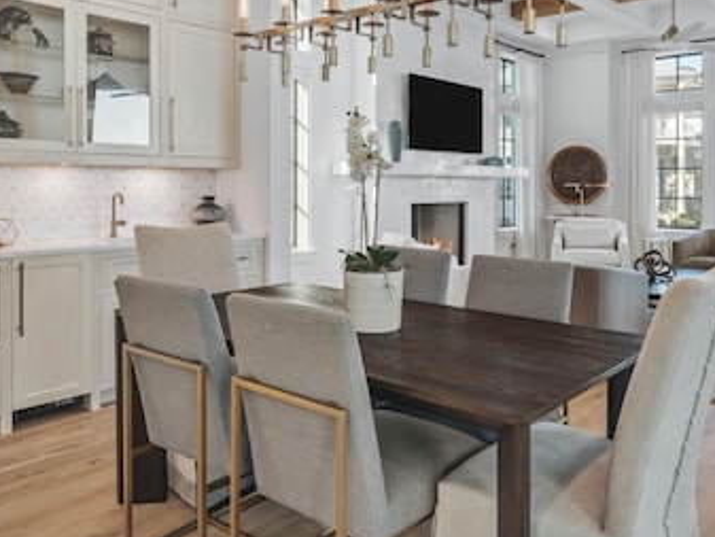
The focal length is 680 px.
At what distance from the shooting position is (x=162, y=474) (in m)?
2.78

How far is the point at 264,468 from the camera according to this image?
6.16 feet

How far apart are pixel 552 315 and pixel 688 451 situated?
981mm

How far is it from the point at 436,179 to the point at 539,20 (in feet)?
9.68

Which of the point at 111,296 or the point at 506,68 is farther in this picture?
the point at 506,68

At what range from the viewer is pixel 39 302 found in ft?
11.3

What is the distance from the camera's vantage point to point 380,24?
2398 mm

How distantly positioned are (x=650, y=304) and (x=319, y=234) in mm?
2593

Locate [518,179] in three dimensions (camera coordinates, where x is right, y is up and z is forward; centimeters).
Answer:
(208, 115, 853)

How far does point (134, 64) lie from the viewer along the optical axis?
154 inches

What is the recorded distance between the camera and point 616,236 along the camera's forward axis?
6.96 meters

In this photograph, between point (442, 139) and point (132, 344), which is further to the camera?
point (442, 139)

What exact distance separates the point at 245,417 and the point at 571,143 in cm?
752

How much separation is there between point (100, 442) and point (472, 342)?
2027 mm

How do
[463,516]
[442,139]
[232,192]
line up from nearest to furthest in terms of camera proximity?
[463,516], [232,192], [442,139]

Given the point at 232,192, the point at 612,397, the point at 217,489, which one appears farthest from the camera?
the point at 232,192

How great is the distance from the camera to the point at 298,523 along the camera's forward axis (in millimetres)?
2569

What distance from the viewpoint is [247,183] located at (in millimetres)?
4366

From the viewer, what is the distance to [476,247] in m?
7.46

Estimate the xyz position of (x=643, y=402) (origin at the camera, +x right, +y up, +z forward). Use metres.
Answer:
(0.62, -0.28, 1.45)

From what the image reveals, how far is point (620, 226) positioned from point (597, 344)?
5341mm

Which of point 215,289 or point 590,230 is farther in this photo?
point 590,230

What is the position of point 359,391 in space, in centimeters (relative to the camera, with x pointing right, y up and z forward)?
(1, -27, 160)
